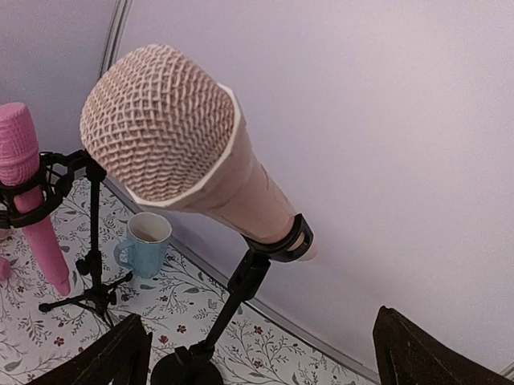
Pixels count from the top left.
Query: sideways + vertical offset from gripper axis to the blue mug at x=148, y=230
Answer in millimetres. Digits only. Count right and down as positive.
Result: (-202, 183)
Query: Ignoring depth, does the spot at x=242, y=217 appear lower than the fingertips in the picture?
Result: no
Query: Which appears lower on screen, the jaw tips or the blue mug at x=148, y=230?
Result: the jaw tips
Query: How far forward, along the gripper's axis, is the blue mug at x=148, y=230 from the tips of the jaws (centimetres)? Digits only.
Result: 34.1
